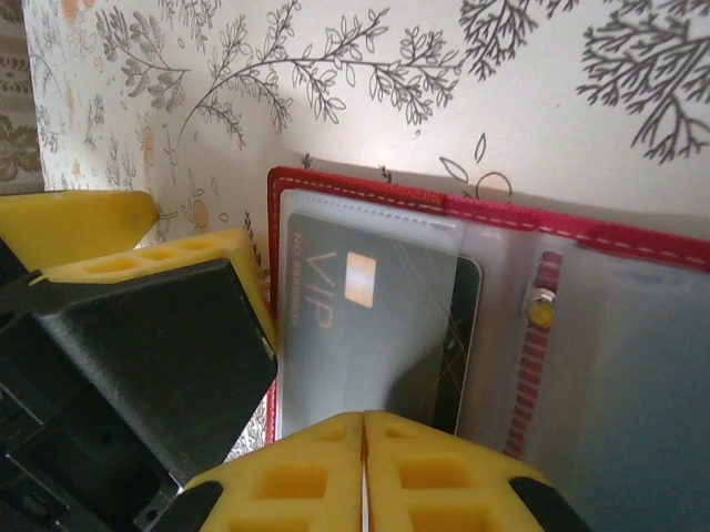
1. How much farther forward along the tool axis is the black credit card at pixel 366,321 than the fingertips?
About 1.2 centimetres, forward only.
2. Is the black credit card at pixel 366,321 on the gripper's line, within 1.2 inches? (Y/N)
Y.
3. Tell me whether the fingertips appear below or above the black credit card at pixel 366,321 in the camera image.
In the camera image, the fingertips are below the black credit card at pixel 366,321.
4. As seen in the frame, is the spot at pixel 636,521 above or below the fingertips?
In the frame, the spot at pixel 636,521 is below the fingertips.
